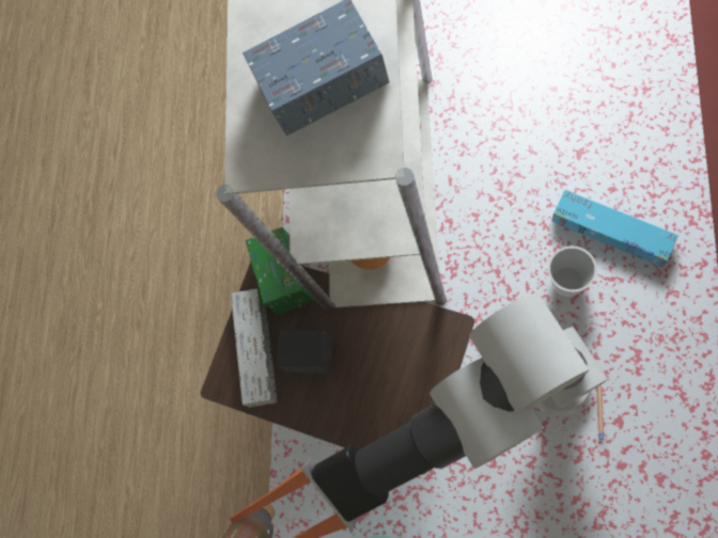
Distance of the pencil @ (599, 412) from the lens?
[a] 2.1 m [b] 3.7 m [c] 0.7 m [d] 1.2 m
[d]

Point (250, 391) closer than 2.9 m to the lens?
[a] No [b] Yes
[b]

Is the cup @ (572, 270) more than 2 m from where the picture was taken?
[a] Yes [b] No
[b]

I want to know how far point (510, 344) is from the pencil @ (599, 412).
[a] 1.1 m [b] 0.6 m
[b]

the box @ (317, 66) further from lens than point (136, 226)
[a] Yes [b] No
[b]

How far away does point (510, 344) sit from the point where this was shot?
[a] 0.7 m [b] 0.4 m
[a]

